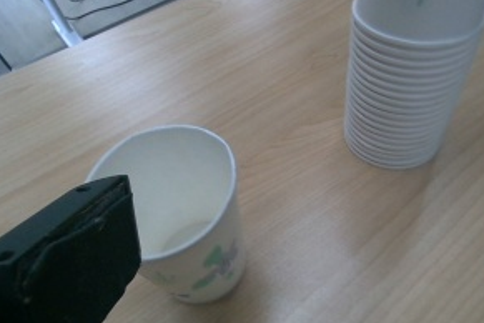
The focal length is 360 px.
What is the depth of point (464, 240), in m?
0.22
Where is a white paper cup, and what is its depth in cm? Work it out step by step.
Pixel: (177, 162)
Edge pixels: (142, 134), (230, 291)
Apparent size = √((230 - 142)² + (291 - 134)²) = 180 px
Actual size ≈ 9.7 cm
Distance = focal length · actual size / apparent size = 360 · 9.7 / 180 = 19.4 cm
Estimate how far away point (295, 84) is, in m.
0.32
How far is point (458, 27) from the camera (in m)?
0.18
